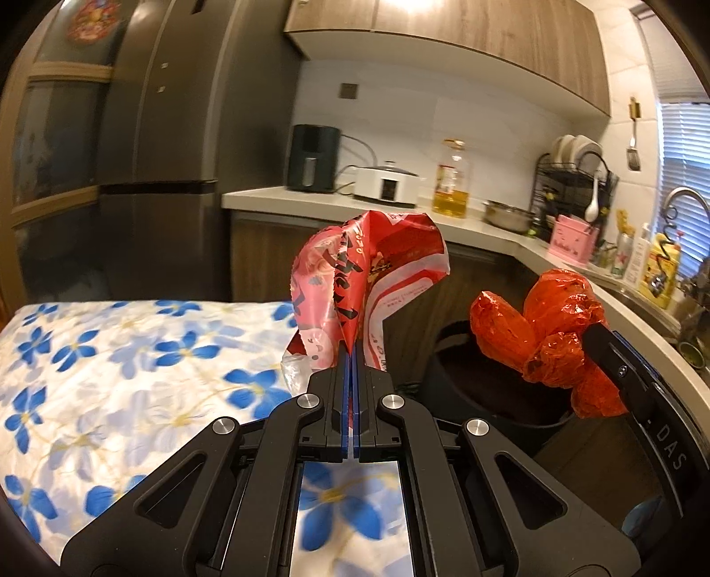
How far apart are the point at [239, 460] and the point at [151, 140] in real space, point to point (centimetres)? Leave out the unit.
102.7
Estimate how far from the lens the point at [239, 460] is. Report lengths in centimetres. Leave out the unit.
6.1
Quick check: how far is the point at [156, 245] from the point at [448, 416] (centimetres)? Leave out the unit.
100.3
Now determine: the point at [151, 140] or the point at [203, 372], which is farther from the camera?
point at [151, 140]
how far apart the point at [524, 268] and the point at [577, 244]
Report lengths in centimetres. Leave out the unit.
21.0
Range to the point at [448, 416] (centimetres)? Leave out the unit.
24.9
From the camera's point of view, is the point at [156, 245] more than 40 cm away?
yes
